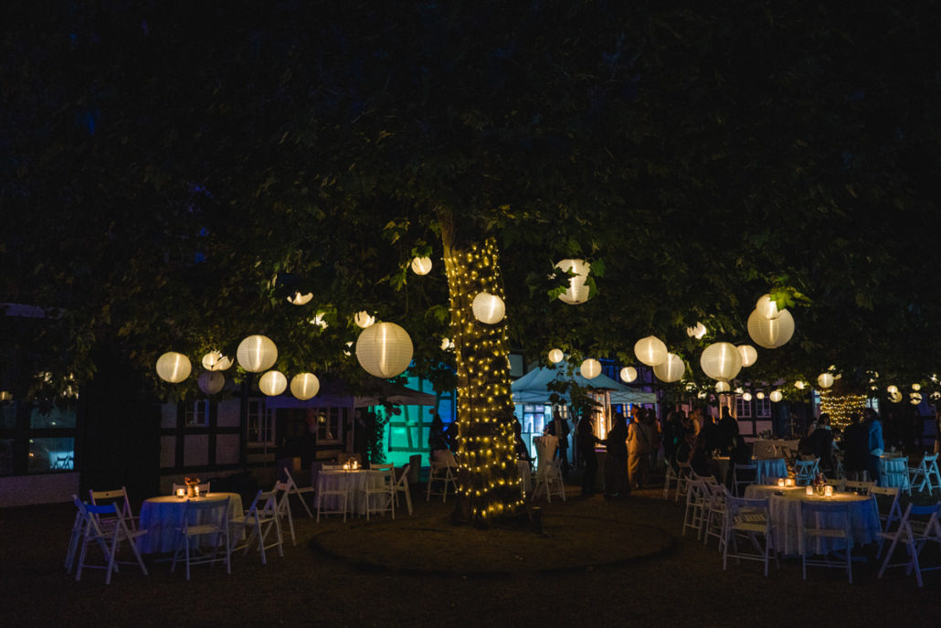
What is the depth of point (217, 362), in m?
9.812
